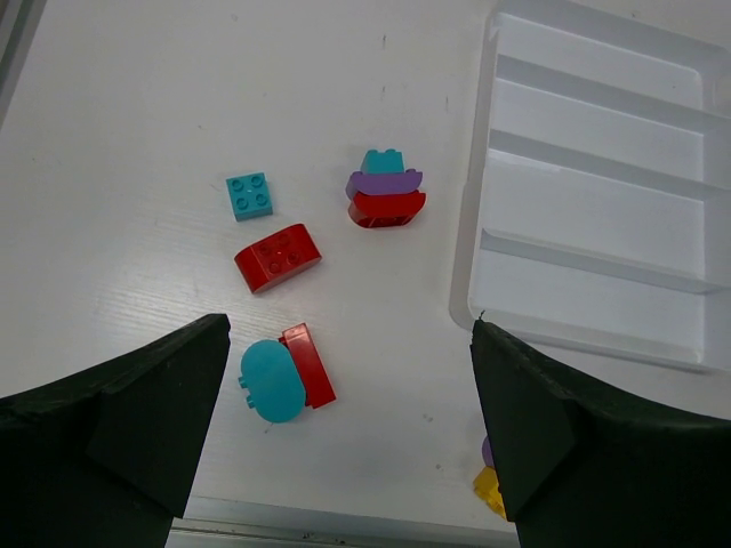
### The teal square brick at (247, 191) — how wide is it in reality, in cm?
3.1cm

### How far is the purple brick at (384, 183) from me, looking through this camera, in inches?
14.8in

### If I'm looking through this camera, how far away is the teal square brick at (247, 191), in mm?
366mm

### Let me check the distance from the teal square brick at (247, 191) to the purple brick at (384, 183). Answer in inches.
4.5in

